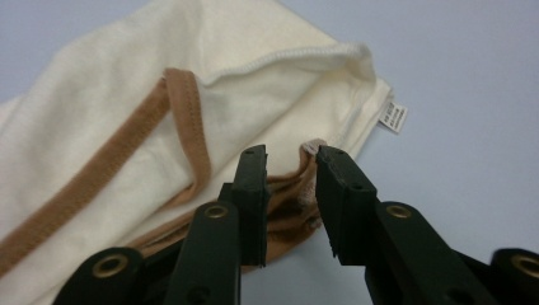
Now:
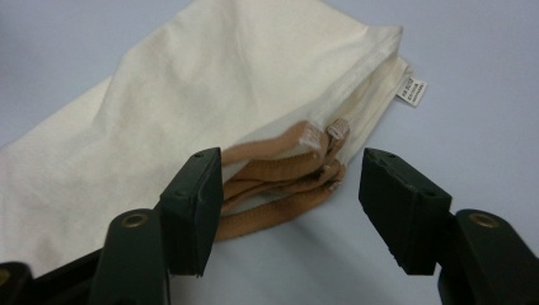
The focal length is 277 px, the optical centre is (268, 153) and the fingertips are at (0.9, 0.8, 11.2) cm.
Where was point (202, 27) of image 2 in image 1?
[160, 28]
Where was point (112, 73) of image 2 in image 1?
[38, 73]
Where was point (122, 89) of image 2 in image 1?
[49, 94]
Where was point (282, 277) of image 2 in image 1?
out of view
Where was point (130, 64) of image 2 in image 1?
[62, 63]
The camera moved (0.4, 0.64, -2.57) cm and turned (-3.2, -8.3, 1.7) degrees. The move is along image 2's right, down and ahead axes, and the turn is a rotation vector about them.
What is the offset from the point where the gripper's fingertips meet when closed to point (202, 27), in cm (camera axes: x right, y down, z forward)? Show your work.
In image 1: (160, 28)
Lens distortion: small
With the camera's turn undone = (160, 28) rotated by (3.2, 8.3, -1.7) degrees = (198, 18)
Shift in y = 18 - 27 = -9 px, too small to triangulate
Depth by eye ≈ 18.3 cm
Right of the camera = (x - centre x) × depth / focal length = (202 - 268) × 18.3 / 277 = -4.4 cm
Down from the camera = (y - centre y) × depth / focal length = (27 - 153) × 18.3 / 277 = -8.3 cm
Offset = (right, down, depth) - fingertips = (-4.4, -8.3, 18.3) - (0.9, 0.8, 11.2) = (-5.3, -9.1, 7.1) cm
Would closing now pinch that exact spot? no
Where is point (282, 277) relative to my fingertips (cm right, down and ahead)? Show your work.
In image 1: out of view, so can't triangulate
Depth by eye ≈ 13.2 cm
Right of the camera = (x - centre x) × depth / focal length = (282 - 268) × 13.2 / 277 = 0.7 cm
Down from the camera = (y - centre y) × depth / focal length = (277 - 153) × 13.2 / 277 = 5.9 cm
Offset = (right, down, depth) - fingertips = (0.7, 5.9, 13.2) - (0.9, 0.8, 11.2) = (-0.2, 5.1, 2.0) cm
Would closing now pinch that exact spot? no
